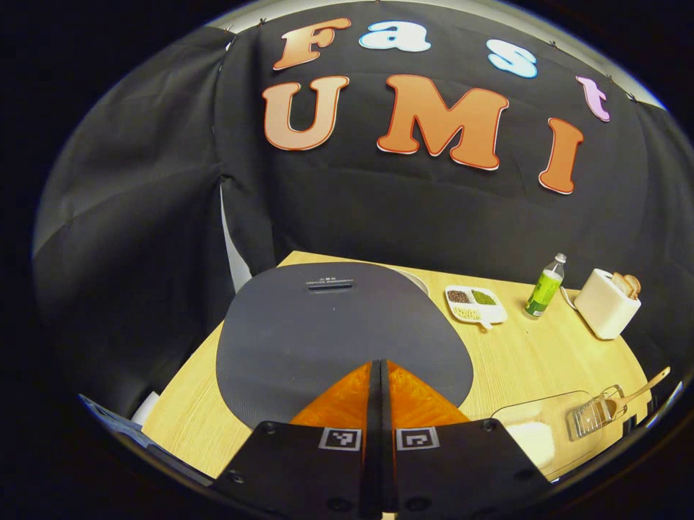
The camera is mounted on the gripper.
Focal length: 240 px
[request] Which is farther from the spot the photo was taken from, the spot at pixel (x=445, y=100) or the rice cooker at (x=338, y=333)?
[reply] the spot at pixel (x=445, y=100)
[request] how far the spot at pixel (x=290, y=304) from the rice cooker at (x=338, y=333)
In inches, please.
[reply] about 2.1in
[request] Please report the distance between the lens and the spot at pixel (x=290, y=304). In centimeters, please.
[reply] about 19.6cm
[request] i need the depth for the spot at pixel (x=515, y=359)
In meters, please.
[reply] about 0.335m
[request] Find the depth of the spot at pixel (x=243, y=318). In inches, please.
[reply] about 7.0in
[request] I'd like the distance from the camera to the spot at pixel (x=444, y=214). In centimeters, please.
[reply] about 63.2cm
